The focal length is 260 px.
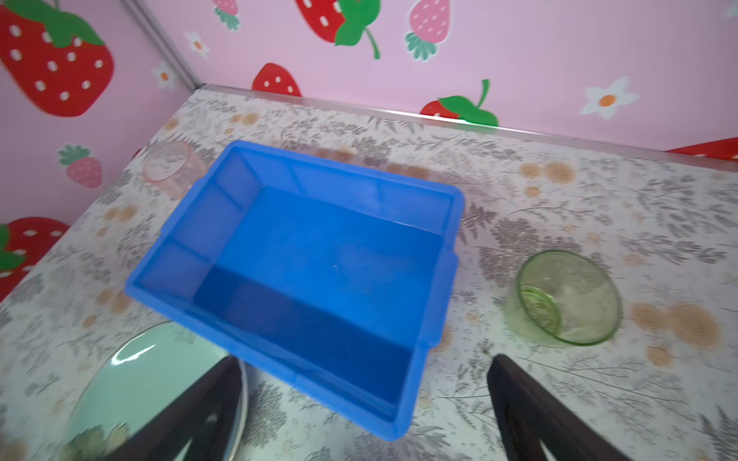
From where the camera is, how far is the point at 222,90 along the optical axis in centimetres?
68.9

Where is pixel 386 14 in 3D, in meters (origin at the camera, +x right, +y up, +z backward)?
(0.035, 0.314, -0.413)

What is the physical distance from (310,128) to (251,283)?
317mm

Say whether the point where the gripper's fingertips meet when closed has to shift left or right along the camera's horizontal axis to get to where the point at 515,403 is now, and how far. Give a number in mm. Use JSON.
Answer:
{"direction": "right", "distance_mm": 47}

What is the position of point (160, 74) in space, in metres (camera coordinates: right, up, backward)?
(-0.526, 0.362, -0.666)

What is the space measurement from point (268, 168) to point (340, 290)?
22.0 centimetres

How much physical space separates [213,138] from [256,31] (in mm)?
231

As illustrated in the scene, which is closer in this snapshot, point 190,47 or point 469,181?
point 469,181

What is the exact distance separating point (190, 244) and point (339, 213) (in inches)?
8.70

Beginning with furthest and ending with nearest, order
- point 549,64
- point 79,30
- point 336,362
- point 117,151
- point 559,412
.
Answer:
point 117,151 → point 79,30 → point 549,64 → point 336,362 → point 559,412

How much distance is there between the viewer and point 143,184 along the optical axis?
0.55m

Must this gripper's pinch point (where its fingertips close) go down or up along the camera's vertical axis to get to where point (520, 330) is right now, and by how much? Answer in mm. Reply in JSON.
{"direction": "down", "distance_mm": 58}

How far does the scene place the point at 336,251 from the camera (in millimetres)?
391

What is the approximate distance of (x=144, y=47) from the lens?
0.62 m

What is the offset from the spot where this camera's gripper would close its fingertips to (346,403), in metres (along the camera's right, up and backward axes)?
(-0.014, -0.094, -0.128)

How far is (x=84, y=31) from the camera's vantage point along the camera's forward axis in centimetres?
52.5

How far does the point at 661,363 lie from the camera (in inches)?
10.92

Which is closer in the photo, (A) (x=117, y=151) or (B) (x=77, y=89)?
(B) (x=77, y=89)

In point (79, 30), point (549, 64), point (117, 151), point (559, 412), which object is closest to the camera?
point (559, 412)

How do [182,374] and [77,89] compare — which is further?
[77,89]

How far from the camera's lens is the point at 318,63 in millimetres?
535

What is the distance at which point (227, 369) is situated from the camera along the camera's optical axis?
87mm

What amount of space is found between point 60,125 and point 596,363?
966 mm

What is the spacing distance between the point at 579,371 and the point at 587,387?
1.5 cm

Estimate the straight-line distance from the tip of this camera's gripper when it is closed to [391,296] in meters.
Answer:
0.26

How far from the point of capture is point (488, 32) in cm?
37.9

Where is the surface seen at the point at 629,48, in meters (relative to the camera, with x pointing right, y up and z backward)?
(0.339, 0.211, -0.331)
